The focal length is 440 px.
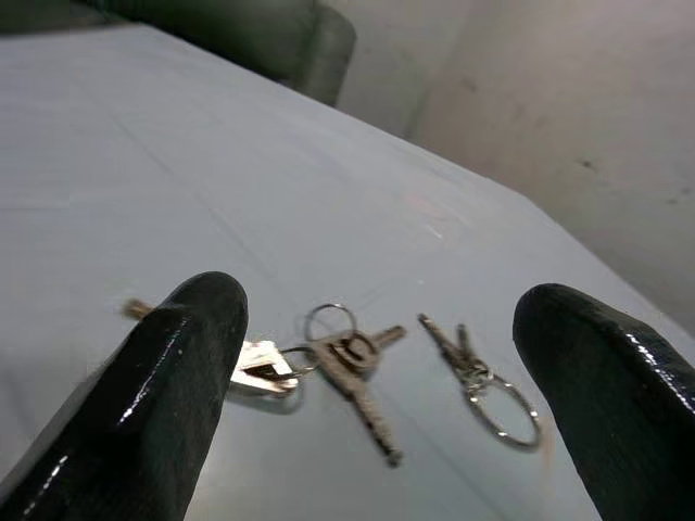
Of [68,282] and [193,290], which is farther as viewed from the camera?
[68,282]

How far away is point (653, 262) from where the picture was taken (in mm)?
803

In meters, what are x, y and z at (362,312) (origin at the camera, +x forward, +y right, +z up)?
(0.221, 0.005, -0.025)

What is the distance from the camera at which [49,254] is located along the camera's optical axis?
0.518 feet

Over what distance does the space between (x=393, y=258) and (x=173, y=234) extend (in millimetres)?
148

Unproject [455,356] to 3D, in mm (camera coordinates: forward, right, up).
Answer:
(221, 51, -47)

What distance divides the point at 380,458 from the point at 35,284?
0.422ft

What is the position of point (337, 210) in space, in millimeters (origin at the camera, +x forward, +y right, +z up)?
(334, -12, 40)

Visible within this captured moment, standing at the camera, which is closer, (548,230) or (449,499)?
(449,499)

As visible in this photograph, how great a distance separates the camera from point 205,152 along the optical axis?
1.025 ft

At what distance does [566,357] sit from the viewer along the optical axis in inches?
3.26

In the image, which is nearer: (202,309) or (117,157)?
(202,309)

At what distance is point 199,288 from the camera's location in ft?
0.283

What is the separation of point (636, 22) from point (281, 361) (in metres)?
1.106

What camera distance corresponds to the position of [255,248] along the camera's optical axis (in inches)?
8.95

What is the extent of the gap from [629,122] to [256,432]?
0.991m

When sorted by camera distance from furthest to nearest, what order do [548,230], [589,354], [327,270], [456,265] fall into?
[548,230] > [456,265] > [327,270] > [589,354]

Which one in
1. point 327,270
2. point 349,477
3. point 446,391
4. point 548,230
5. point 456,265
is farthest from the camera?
point 548,230

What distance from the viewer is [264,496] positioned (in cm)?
11.8

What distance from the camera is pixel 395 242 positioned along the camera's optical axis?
33.2cm

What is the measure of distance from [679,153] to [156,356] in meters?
0.988

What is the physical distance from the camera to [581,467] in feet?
0.259

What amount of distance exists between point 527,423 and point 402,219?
0.220 metres
